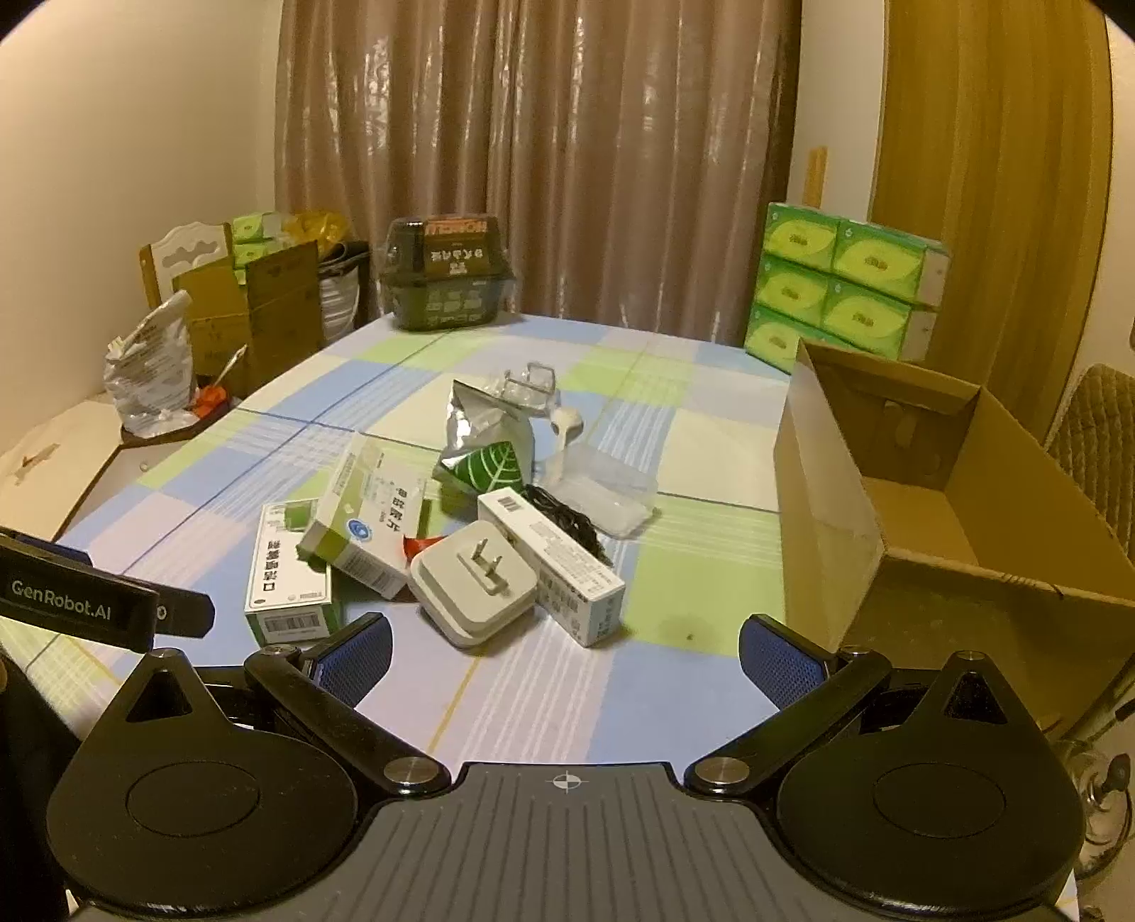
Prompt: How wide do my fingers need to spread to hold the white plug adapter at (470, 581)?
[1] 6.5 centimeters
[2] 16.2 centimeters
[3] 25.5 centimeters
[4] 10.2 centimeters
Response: 1

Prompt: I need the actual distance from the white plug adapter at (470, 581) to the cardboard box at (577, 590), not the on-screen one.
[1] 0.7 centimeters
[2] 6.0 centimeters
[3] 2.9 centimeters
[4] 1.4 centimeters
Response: 2

